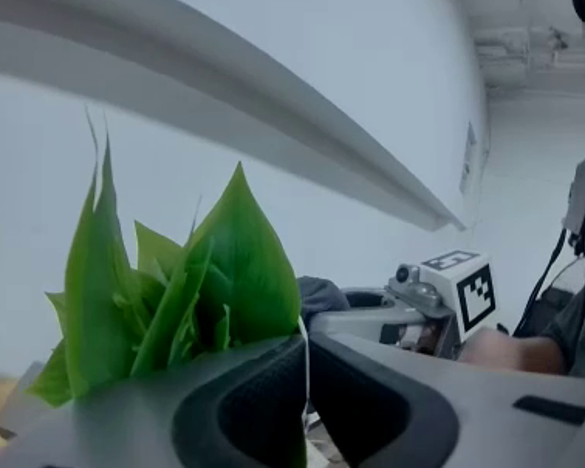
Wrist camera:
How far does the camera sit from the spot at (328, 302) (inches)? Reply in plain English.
The camera sees the spot at (328, 302) at a depth of 7.6 in.
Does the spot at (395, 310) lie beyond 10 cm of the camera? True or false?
true
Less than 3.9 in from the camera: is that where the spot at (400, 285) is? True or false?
false
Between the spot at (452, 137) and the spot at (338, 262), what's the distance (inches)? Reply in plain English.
The estimated distance from the spot at (338, 262) to the spot at (452, 137) is 40.4 in.
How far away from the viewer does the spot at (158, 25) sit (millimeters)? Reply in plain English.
From the viewpoint of this photo, the spot at (158, 25) is 295 mm away.
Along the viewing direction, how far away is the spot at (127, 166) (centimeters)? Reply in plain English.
The depth of the spot at (127, 166) is 39.7 cm.
